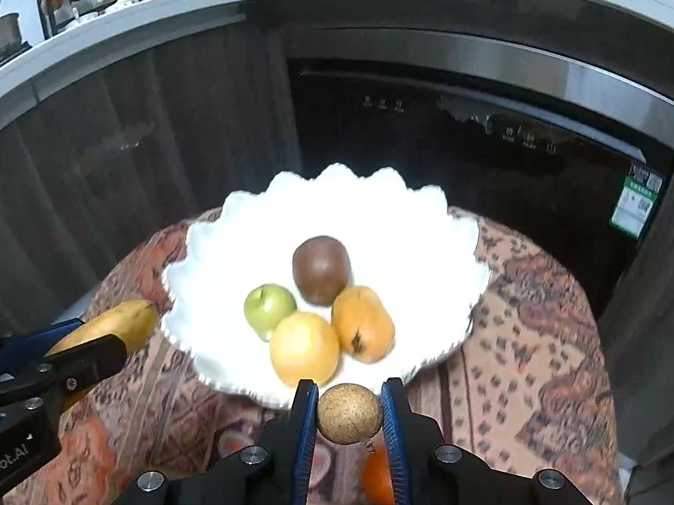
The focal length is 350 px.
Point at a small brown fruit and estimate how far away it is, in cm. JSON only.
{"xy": [348, 414], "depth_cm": 10.3}
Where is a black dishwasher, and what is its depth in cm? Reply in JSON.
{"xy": [516, 161], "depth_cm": 37.3}
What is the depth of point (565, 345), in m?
0.277
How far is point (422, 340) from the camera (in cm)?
27.1
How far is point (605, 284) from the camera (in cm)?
37.7
